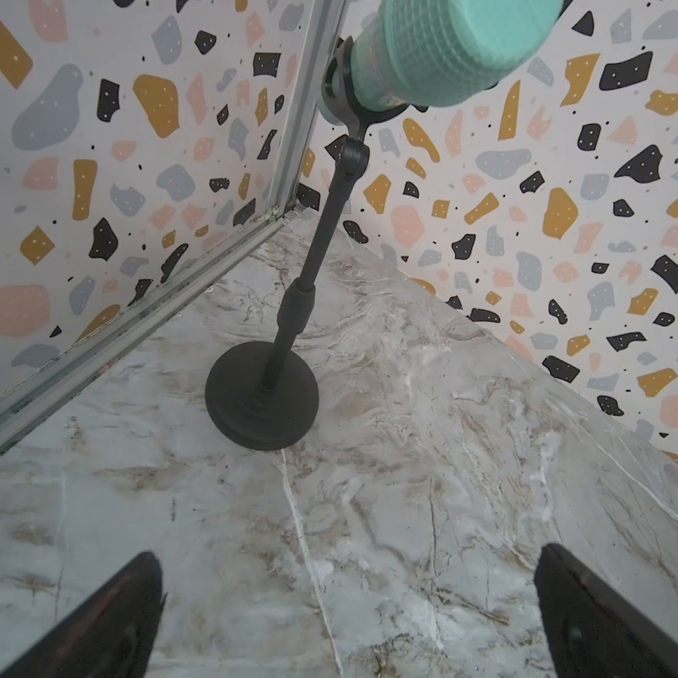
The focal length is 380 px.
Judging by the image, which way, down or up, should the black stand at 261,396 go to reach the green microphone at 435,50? Up.
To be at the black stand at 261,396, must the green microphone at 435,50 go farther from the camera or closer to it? Farther.
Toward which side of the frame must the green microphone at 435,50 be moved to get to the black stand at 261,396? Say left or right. Left.
